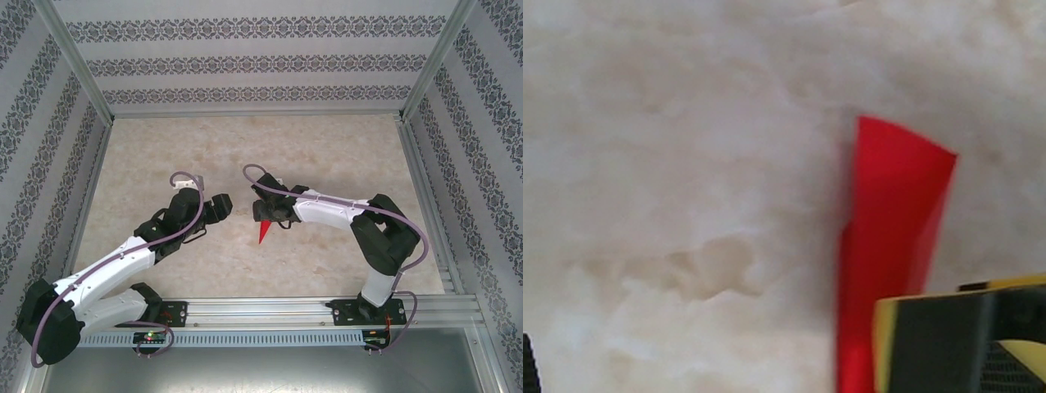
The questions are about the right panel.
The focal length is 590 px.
The side of the gripper that the paper plane seen at [892, 236] is on is the right.
